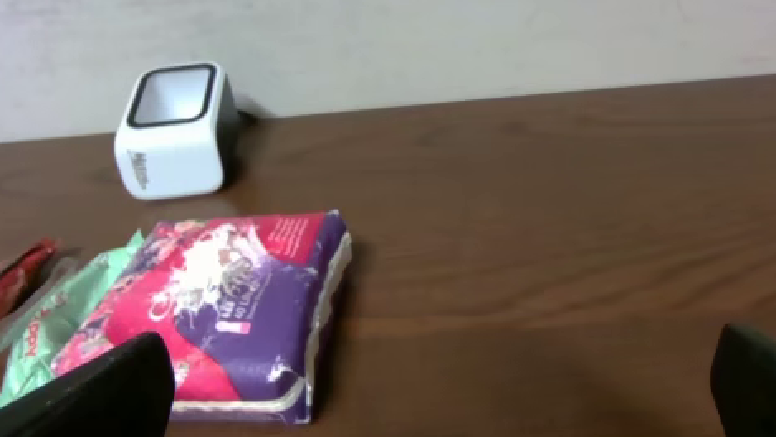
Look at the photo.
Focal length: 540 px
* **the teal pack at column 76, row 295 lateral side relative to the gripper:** Left
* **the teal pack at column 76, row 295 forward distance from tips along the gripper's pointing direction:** 172 mm
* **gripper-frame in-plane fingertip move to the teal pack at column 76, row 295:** Left 201 mm, then down 109 mm
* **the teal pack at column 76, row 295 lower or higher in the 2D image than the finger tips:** Higher
